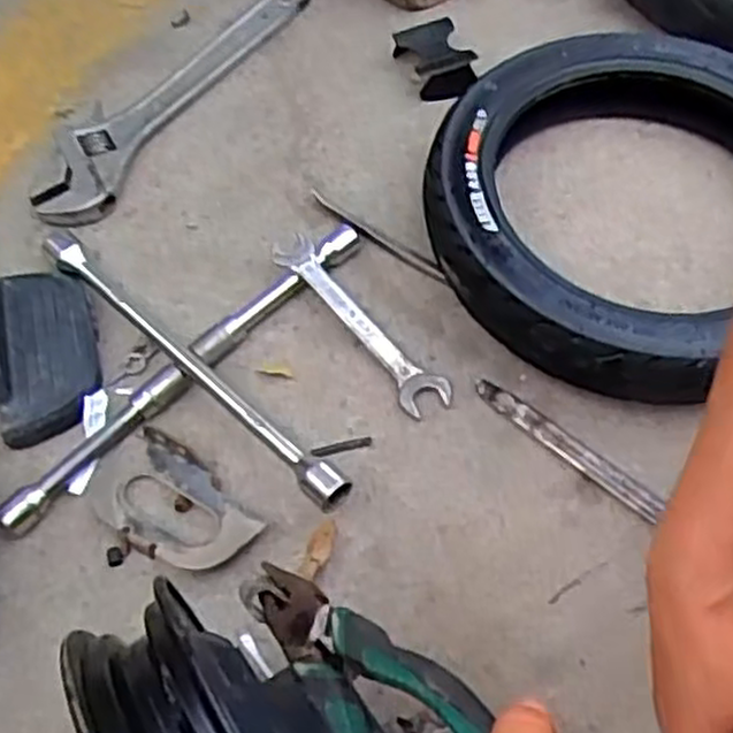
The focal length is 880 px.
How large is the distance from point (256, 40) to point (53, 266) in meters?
0.293

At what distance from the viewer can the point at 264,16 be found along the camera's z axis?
843mm

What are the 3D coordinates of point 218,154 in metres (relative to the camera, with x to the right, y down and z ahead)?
(-0.132, -0.189, 0.781)

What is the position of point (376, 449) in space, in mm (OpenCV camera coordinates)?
(8, 61, 655)

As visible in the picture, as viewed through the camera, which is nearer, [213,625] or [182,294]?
[213,625]

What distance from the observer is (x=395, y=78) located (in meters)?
0.813

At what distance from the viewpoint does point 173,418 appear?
66.7cm

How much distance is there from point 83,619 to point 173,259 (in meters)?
0.297

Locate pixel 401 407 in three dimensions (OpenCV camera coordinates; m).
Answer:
(0.026, 0.031, 0.668)

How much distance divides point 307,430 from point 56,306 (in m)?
0.222

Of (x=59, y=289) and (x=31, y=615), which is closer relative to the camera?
(x=31, y=615)

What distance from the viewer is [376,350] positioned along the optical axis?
0.683 m

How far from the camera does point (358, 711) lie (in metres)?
0.369

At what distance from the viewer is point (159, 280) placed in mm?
731

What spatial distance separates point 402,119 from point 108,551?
1.467ft

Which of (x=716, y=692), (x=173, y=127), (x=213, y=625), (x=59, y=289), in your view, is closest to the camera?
(x=716, y=692)

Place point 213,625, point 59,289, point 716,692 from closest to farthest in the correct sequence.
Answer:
point 716,692
point 213,625
point 59,289

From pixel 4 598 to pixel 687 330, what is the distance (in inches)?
20.06

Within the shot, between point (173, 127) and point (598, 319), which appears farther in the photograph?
point (173, 127)

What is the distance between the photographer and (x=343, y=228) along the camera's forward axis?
721 millimetres

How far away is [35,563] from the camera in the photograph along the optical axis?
2.038 ft

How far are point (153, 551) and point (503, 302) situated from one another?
0.985ft

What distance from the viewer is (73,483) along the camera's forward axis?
0.639 metres
